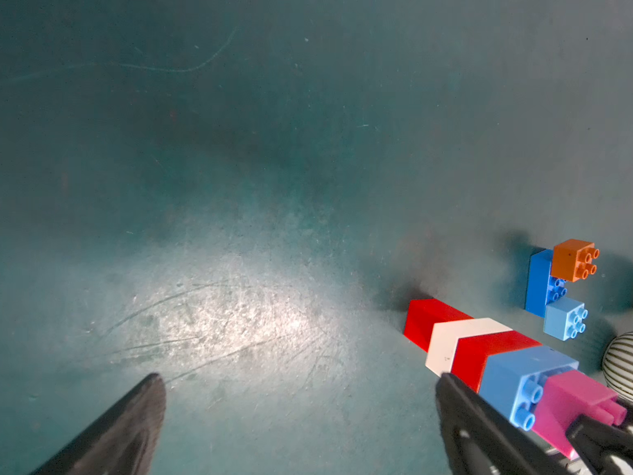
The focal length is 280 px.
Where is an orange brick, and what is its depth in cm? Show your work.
Location: (575, 253)
Edge pixels: (570, 281), (578, 239)
Size in the image = sqrt((578 - 570)^2 + (281 - 239)^2) = 43 px
Actual size ≈ 4.0 cm
Depth = focal length * actual size / size in the image = 280 * 4.0 / 43 = 26.0 cm
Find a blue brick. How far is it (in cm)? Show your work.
Location: (567, 311)
Edge pixels: (561, 340), (569, 298)
Size in the image = sqrt((569 - 561)^2 + (340 - 298)^2) = 43 px
Actual size ≈ 4.2 cm
Depth = focal length * actual size / size in the image = 280 * 4.2 / 43 = 27.3 cm
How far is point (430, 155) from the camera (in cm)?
21.1
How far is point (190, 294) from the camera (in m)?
0.159
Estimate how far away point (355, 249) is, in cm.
20.0
